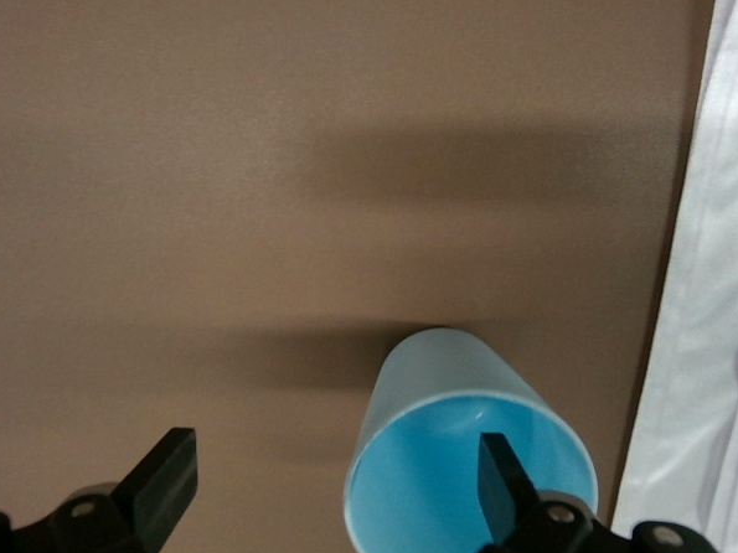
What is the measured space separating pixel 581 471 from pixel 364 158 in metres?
0.142

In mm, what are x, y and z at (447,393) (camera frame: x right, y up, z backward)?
(24, -36, -147)

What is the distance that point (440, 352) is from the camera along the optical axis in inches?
7.26

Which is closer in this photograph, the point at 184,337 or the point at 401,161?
the point at 401,161

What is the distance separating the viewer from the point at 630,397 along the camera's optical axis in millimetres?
223

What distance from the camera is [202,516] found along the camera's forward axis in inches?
9.65

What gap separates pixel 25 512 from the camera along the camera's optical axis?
0.248 metres

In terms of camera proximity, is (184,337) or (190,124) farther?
(184,337)

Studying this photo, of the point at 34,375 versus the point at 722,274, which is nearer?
the point at 722,274

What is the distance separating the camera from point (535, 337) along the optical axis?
0.217 meters

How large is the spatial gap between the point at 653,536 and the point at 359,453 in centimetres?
7.8

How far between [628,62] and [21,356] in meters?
0.298

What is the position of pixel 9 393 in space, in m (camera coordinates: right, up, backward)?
(-0.175, -0.057, -0.232)

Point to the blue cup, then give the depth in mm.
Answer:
[464, 455], 216 mm

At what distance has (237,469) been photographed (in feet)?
0.781

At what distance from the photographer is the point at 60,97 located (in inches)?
7.84

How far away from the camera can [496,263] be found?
0.210 meters

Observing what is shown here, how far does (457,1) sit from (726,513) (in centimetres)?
26.7
